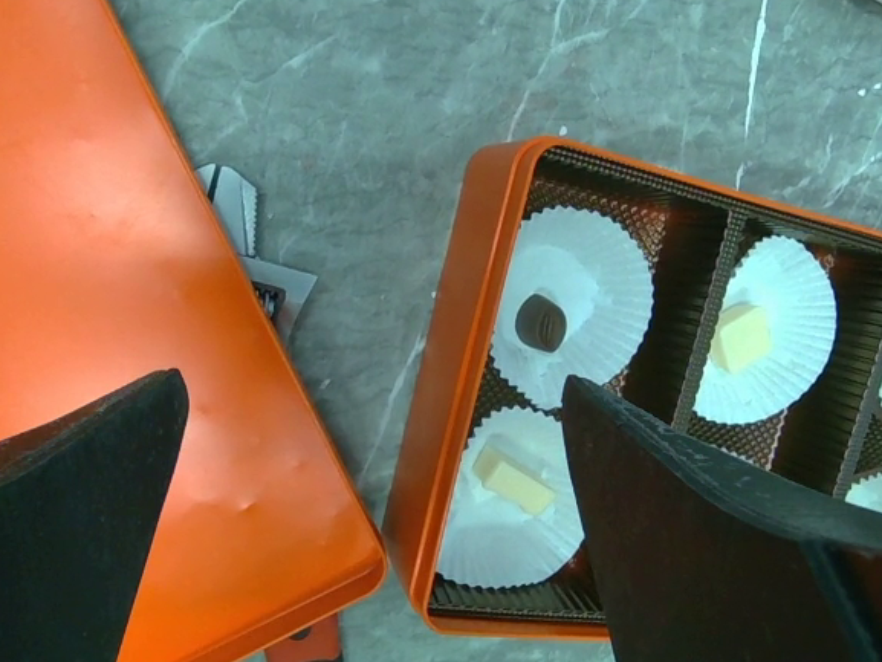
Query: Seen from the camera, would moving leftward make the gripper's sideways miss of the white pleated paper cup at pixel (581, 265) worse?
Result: yes
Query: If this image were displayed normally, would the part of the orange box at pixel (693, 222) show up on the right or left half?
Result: right
